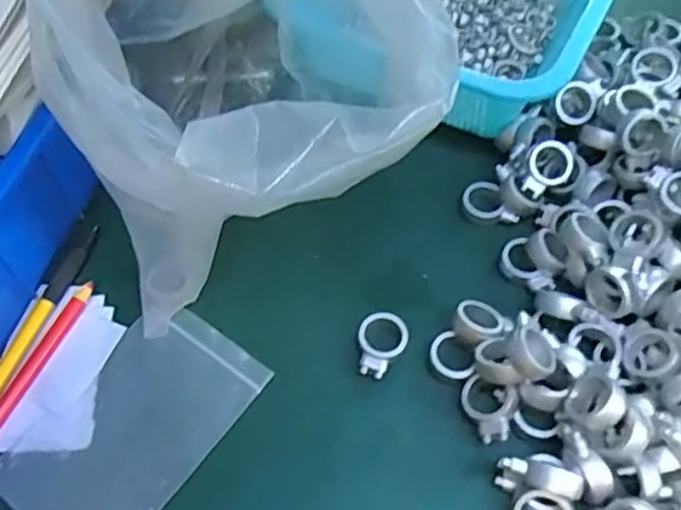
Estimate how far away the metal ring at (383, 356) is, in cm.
35.3
